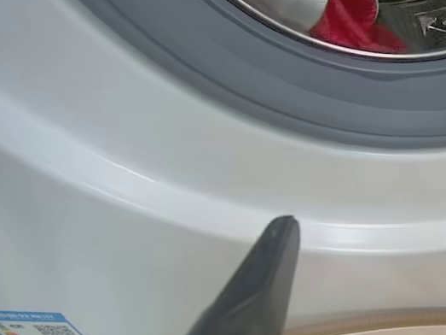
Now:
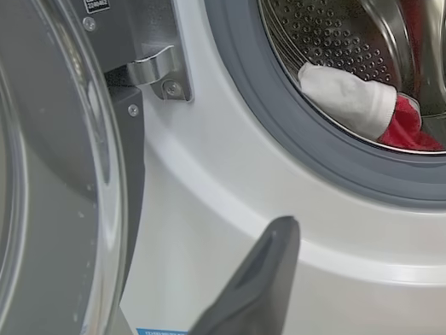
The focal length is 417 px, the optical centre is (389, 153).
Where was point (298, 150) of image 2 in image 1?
[152, 48]
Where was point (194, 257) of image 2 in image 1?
[5, 223]
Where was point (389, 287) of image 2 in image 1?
[326, 253]
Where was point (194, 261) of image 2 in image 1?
[10, 229]
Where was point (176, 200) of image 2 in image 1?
out of view
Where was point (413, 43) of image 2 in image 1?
out of view
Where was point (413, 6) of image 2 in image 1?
out of view
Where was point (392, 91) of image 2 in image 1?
out of view
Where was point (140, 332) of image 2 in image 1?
out of view
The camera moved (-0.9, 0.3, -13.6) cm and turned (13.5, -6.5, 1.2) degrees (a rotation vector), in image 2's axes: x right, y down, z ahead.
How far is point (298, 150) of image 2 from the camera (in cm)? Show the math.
In image 1: (152, 48)
Lens distortion: small
Corrected for the turn = (152, 48) rotated by (-13.5, 6.5, -1.2) degrees = (216, 155)
Disparity in x = 216 - 298 = -82 px
Pixels from centre = 216 - 389 = -173 px
Depth = (focal length × move right - pixels from centre × move ahead) / disparity = (417 × (-0.9) - (-173) × (-13.6)) / (-82) = (-375.3 - 2352.8) / (-82) = -2728.1 / (-82) = 33.3 cm
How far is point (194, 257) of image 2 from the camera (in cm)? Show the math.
In image 1: (5, 223)
Lens distortion: too large to triangulate
Depth by eye ≈ 35.2 cm
